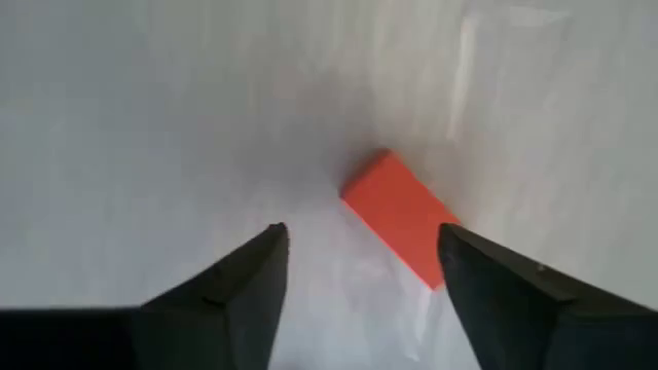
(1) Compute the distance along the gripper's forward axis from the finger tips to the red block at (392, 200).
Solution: Approx. 0.03 meters.
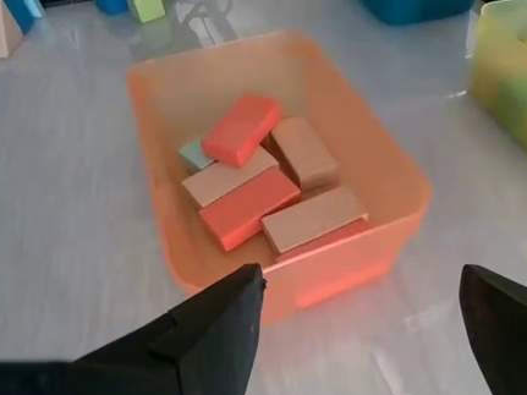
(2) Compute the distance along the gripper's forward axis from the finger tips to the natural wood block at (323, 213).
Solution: Approx. 0.14 meters.
